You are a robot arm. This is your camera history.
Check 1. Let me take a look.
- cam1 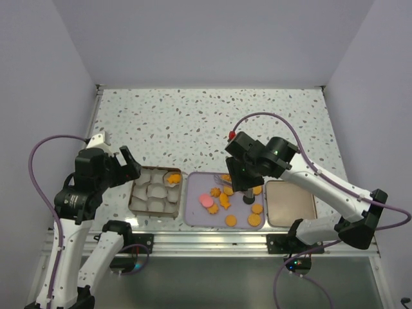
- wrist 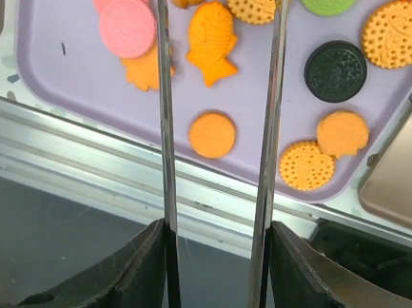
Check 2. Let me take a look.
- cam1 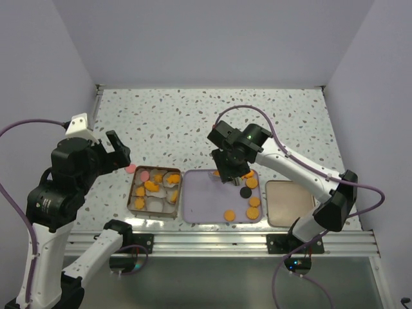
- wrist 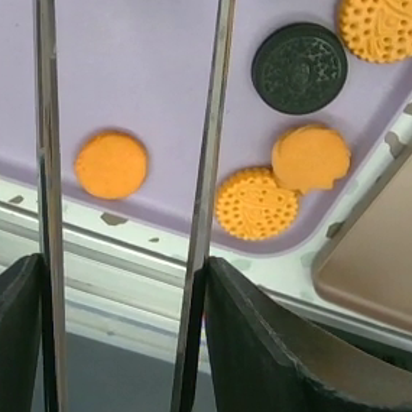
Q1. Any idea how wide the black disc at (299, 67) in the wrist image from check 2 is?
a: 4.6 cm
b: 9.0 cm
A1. a

